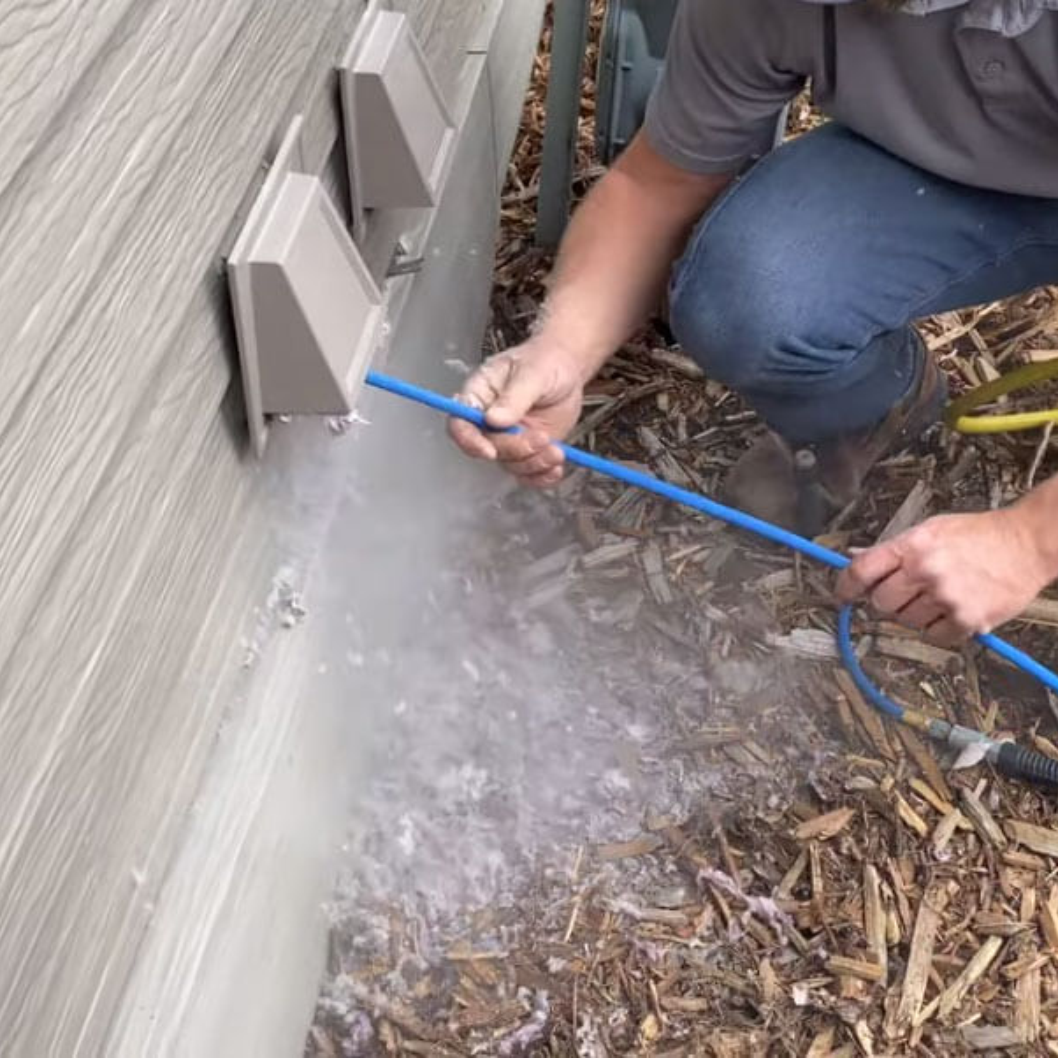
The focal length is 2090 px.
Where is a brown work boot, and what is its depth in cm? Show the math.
Pixel: (828, 461)
Endpoints: (740, 508), (948, 394)
Apparent span = √((948 − 740)² + (508 − 394)²) = 237 px
Actual span ≈ 24.7 cm
Depth = focal length × actual span ÷ apparent span = 2090 × 24.7 ÷ 237 = 217.8 cm
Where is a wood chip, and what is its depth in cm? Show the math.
Pixel: (921, 955)
Endpoints: (898, 1037), (939, 883)
Apparent span = √((939 − 898)² + (1037 − 883)²) = 159 px
Actual span ≈ 14.3 cm
Depth = focal length × actual span ÷ apparent span = 2090 × 14.3 ÷ 159 = 188.0 cm
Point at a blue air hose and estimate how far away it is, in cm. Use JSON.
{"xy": [797, 547], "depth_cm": 184.1}
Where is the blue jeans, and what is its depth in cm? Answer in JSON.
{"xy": [905, 260], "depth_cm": 193.8}
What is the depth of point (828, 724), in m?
2.024
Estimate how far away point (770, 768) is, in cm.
197.6
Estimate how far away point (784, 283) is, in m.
1.912
